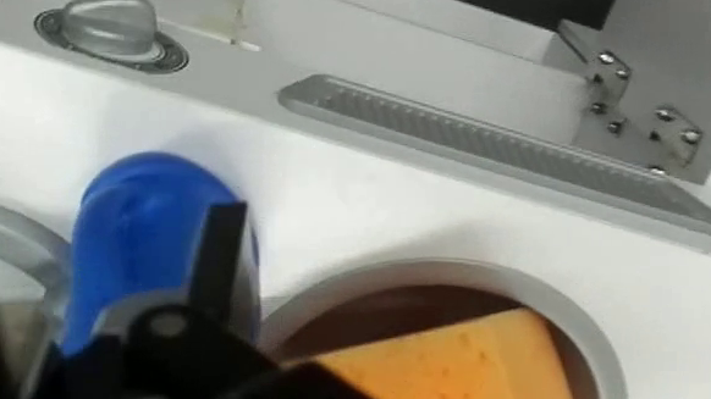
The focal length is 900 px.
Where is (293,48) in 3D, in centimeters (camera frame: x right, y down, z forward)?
(-4.0, -9.7, 56.6)

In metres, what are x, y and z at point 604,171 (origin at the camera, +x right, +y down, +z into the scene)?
(0.108, -0.013, 0.391)

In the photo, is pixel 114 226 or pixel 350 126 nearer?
pixel 114 226

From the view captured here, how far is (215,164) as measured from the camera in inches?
12.37

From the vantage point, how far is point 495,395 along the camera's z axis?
310 millimetres

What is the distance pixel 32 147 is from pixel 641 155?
33.4 cm

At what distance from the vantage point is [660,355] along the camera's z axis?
36.2 centimetres

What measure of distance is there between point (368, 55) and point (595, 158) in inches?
8.22

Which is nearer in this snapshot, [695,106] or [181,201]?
[181,201]

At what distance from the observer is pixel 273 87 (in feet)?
1.137

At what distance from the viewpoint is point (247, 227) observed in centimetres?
14.8

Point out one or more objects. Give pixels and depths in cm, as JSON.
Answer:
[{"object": "white countertop", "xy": [362, 200], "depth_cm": 32.4}, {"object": "round sink", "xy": [435, 271], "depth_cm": 33.7}]

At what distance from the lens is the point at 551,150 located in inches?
15.34

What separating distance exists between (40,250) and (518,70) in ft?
1.186

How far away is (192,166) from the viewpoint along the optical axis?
0.989 ft

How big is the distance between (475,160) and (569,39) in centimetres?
36.3

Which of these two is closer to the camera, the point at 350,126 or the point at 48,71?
the point at 48,71

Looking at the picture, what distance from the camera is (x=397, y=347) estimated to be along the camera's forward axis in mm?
315
